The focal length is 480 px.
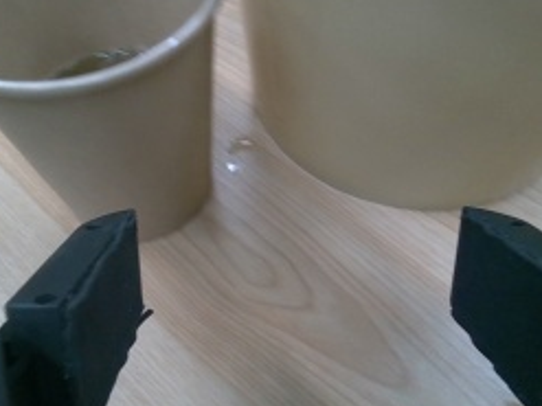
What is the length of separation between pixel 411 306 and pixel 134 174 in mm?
96

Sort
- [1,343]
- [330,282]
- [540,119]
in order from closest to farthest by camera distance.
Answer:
[1,343] → [540,119] → [330,282]

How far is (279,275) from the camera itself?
162mm

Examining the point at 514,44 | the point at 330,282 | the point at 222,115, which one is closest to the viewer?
the point at 514,44

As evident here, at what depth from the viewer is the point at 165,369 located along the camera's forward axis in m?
0.143

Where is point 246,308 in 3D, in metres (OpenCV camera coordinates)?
(-0.008, 0.034, 0.155)

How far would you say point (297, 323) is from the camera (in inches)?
6.00

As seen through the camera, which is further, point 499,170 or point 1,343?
point 499,170

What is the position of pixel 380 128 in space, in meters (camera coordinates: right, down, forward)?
(0.033, -0.023, 0.146)

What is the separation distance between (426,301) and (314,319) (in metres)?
0.037

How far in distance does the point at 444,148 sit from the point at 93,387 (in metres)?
0.119

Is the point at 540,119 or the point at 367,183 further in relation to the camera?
the point at 367,183

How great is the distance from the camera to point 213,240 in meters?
0.168

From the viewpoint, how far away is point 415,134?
14.4cm

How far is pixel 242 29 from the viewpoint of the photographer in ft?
0.758

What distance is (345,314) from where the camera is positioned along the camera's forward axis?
15.4 centimetres

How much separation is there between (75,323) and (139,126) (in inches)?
2.37

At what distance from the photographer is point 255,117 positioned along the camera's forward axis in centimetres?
20.1

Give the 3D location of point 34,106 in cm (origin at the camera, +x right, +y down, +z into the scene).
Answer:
(-4.9, -2.0, 9.8)

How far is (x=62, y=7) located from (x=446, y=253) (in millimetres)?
149

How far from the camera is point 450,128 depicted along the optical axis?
14.0cm

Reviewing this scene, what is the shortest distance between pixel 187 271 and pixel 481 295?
0.098 metres

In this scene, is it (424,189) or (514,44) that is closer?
(514,44)
